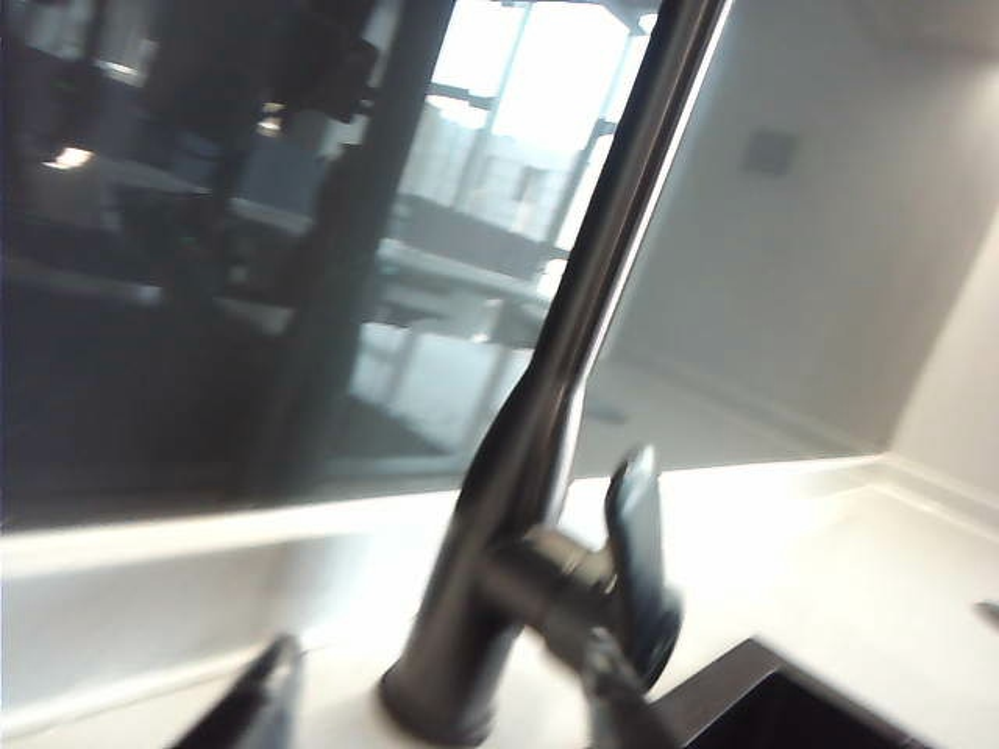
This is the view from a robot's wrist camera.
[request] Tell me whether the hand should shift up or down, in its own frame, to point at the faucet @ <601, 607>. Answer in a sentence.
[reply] To aim directly at the faucet @ <601, 607>, the end effector must shift, in its own frame, down.
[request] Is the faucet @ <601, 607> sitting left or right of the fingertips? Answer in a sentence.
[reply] In the photo, the faucet @ <601, 607> is found to the right of the gripper.
